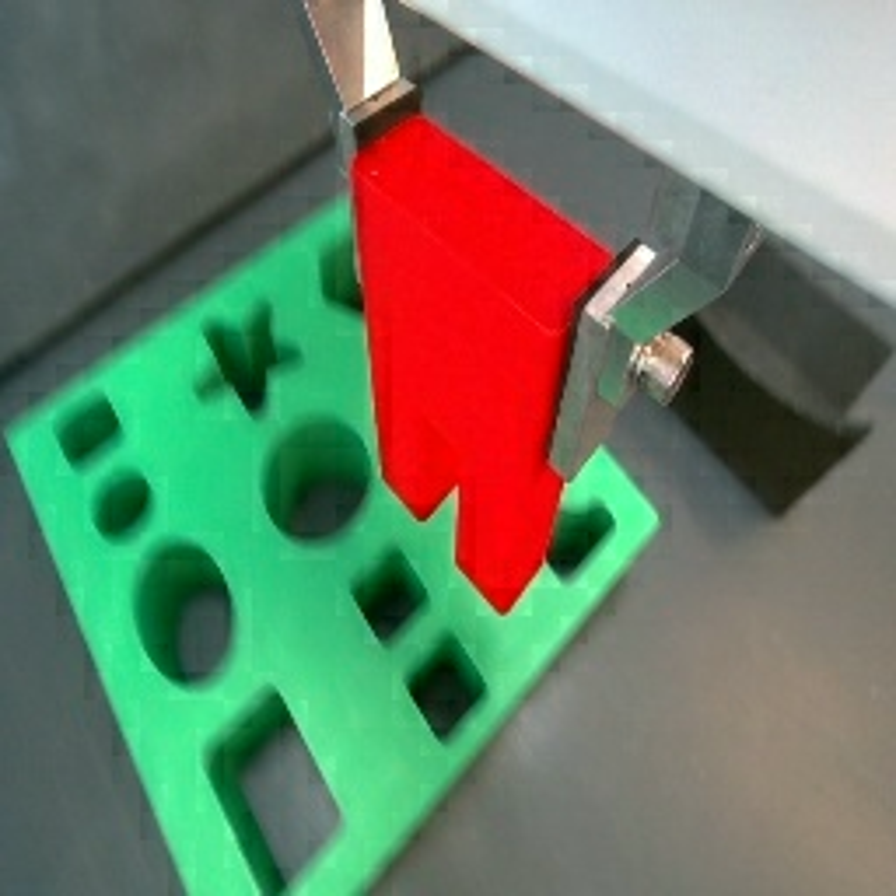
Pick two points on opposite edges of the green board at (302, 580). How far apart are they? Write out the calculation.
Actual size ≈ 23.9 cm
Edge pixels: (87, 374), (478, 750)
Size in pixels = √((478 − 87)² + (750 − 374)²) = 542 px
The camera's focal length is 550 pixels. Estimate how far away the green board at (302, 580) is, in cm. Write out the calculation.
Distance = focal length × actual size ÷ size in pixels = 550 × 23.9 ÷ 542 = 24.3 cm
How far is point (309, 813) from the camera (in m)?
0.255
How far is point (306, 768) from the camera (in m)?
0.262
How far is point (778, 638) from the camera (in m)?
0.293
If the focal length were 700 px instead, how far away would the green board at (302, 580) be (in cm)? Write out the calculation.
Distance = focal length × actual size ÷ size in pixels = 700 × 23.9 ÷ 542 = 30.9 cm
